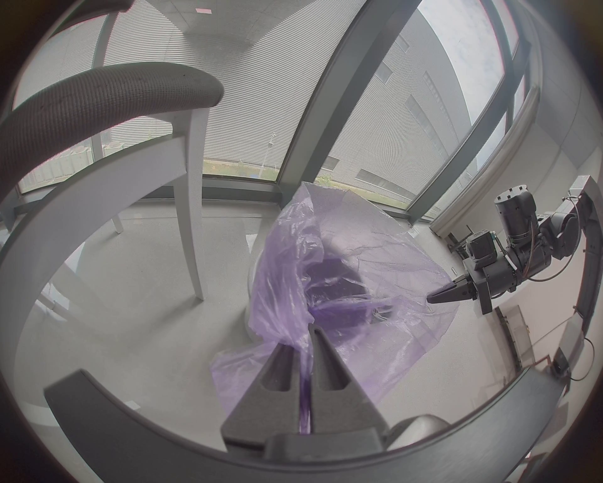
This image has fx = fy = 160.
Compute the depth of point (226, 252) in camera coordinates. In mm, please. Reply in plain English.

Looks like 493 mm.

Could you figure out which of point (230, 154) and point (160, 262) is farther away? Reply in plain English.

Point (230, 154).

How far away from the viewer does point (230, 189) sit, in mm? Reply in plain English.

Approximately 605 mm.

Camera distance of point (370, 181), in mm? Reply in plain English.

About 986 mm.

If I'm looking through this camera, how far away is point (222, 135), in mm? Reply in plain English.

It's about 496 mm away.

What distance separates point (160, 262) from point (226, 252), in mm? Reply in plain English.

It's about 203 mm.

